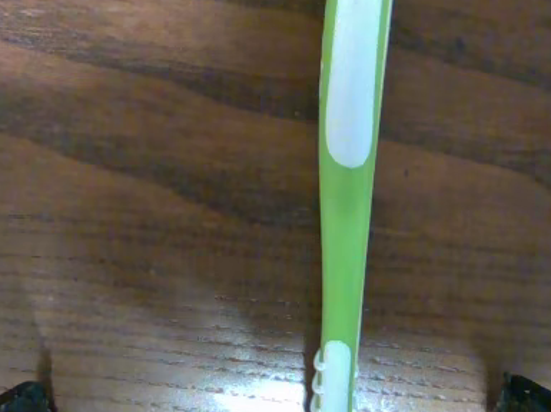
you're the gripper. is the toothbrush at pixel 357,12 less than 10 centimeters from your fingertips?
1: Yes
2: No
1: Yes
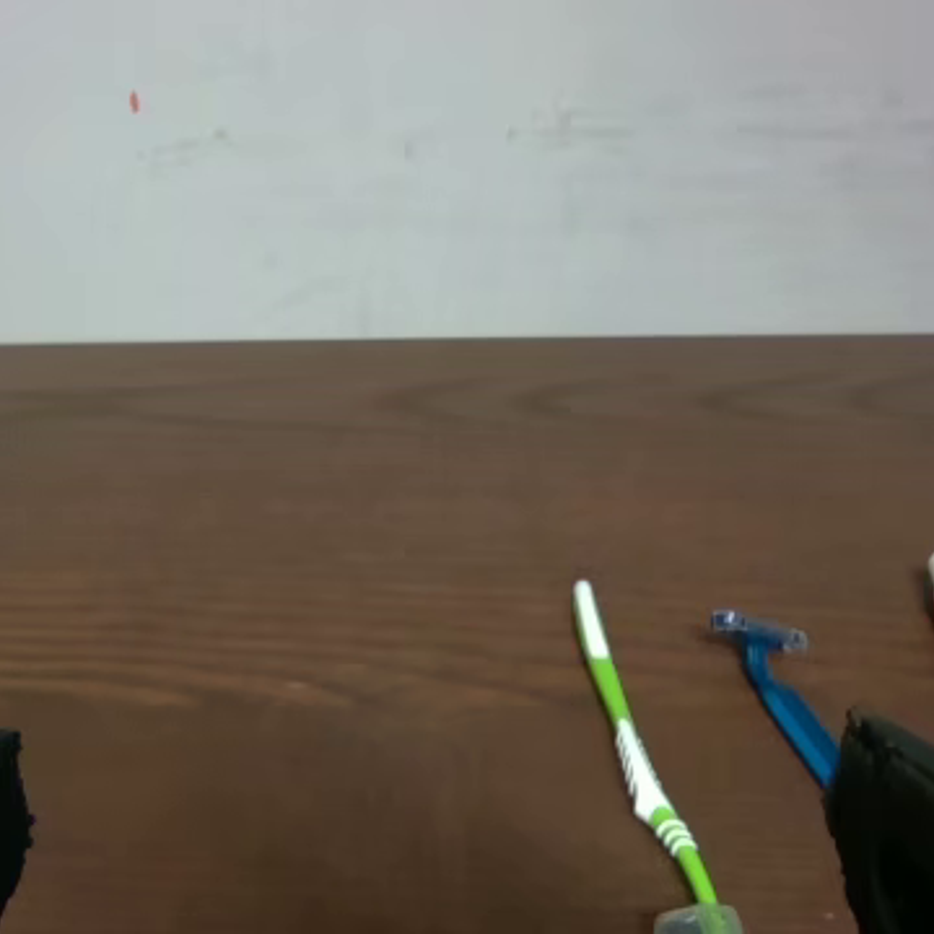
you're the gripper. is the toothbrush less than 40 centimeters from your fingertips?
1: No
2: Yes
2: Yes
